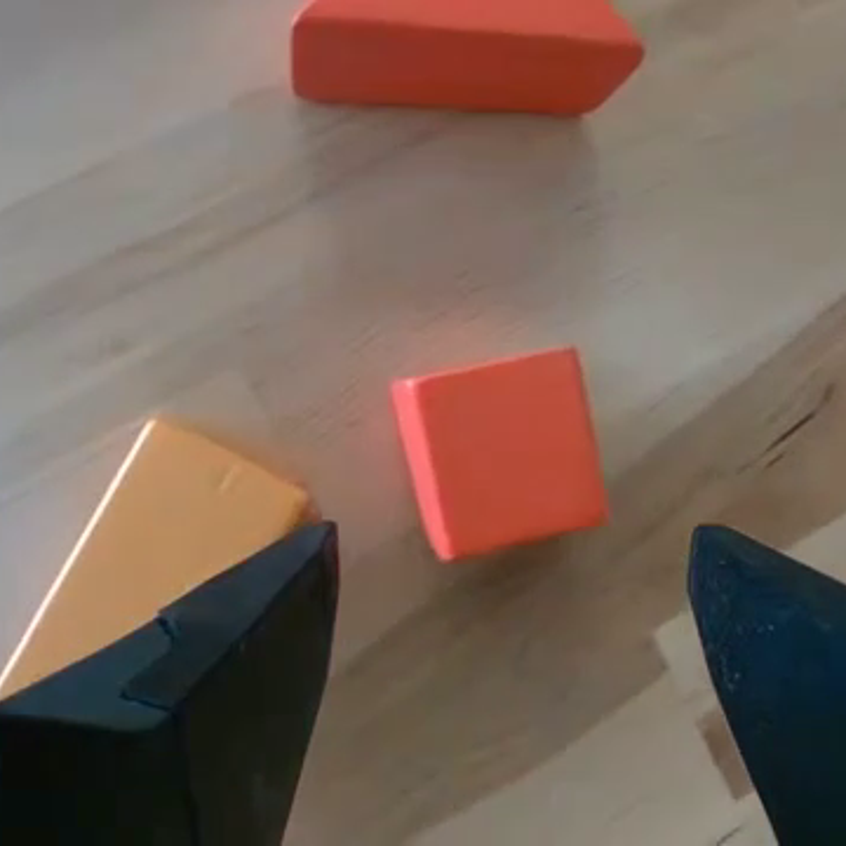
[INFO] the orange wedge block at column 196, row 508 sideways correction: left 5.5 centimeters
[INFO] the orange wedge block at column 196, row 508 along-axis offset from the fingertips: 2.1 centimeters
